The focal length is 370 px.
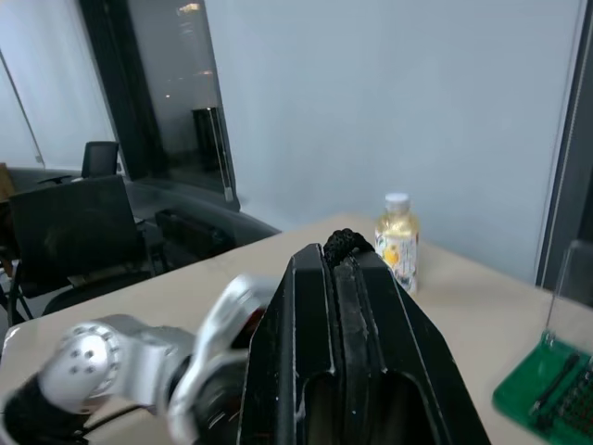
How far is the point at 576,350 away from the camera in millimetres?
420

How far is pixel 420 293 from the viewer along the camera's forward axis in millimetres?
583

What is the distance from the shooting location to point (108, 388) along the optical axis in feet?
0.881

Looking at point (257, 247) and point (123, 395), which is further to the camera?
point (257, 247)

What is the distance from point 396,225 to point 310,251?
1.572 ft

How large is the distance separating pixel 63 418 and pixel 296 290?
0.299 metres

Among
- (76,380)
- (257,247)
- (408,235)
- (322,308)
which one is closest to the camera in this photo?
(322,308)

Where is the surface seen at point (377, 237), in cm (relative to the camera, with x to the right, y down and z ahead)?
(13.6, 2.4, 56.5)

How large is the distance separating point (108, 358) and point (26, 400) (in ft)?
0.247

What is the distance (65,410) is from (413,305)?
30.8 cm

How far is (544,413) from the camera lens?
360mm

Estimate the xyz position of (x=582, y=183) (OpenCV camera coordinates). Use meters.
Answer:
(0.499, -0.066, 0.613)

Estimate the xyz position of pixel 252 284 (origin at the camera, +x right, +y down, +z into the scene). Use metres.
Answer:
(-0.022, 0.036, 0.211)

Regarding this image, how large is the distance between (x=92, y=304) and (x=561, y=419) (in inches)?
28.13

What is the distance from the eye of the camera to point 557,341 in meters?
0.438

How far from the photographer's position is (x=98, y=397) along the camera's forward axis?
0.892 ft

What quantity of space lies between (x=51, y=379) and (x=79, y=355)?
29 millimetres

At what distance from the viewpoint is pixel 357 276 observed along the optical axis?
76 mm

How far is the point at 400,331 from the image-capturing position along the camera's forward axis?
0.209 ft

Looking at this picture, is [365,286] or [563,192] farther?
[563,192]

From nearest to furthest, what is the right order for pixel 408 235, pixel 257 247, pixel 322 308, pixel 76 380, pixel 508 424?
pixel 322 308 < pixel 76 380 < pixel 508 424 < pixel 408 235 < pixel 257 247

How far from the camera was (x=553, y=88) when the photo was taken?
0.613m

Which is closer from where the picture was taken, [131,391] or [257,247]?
[131,391]
